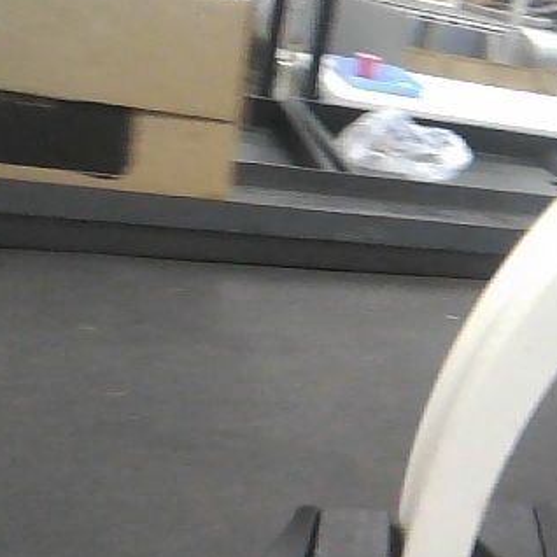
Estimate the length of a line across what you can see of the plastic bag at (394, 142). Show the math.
Actual size ≈ 28.0 cm
Endpoints: (340, 133), (471, 155)
Size in the image = sqrt((471 - 340)^2 + (155 - 133)^2) = 133 px
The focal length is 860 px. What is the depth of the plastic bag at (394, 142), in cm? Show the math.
Distance from the camera = focal length * actual size / size in the image = 860 * 28.0 / 133 = 181.1 cm
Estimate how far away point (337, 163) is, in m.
1.46
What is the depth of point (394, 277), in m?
1.07
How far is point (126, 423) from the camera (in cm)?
69.2
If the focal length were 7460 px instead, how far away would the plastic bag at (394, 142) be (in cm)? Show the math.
Distance from the camera = focal length * actual size / size in the image = 7460 * 28.0 / 133 = 1570.5 cm
